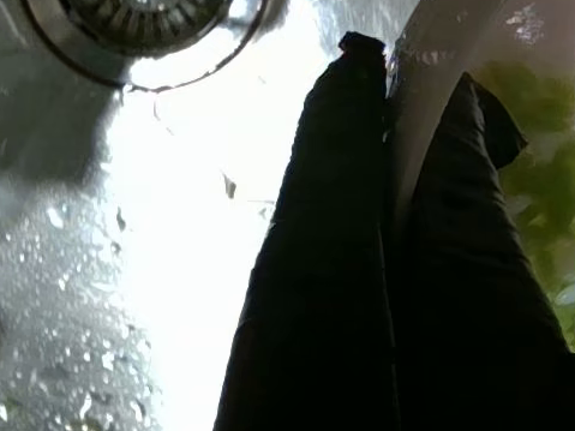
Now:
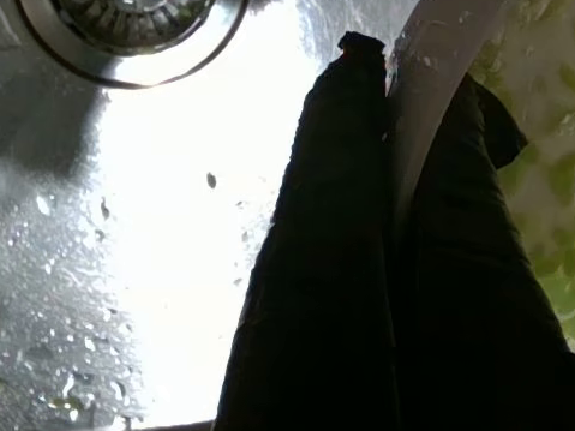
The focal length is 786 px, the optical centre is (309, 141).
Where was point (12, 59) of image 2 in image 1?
[20, 63]
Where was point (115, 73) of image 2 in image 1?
[129, 76]
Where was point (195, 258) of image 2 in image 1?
[216, 270]
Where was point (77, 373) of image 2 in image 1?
[94, 394]
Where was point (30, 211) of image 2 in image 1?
[42, 224]
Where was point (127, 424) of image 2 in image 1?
out of view
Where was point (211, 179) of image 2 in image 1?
[230, 186]
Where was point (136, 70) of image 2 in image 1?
[150, 72]
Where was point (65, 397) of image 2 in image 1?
[82, 419]
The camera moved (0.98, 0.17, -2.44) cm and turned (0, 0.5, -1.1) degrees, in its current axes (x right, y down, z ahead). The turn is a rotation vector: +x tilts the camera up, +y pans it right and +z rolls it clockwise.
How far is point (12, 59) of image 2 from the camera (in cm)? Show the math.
Same point in image 1: (20, 63)
Lens distortion: small
Corrected for the turn = (20, 63) rotated by (0, -0.5, 1.1) degrees = (14, 57)
Disparity in x = 14 - 12 = 2 px, too small to triangulate
Depth ~ 39.2 cm
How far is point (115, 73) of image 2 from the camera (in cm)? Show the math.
Same point in image 1: (129, 76)
Lens distortion: small
Corrected for the turn = (129, 76) rotated by (0, -0.5, 1.1) degrees = (123, 72)
Disparity in x = 123 - 115 = 8 px, too small to triangulate
Depth ~ 40.3 cm
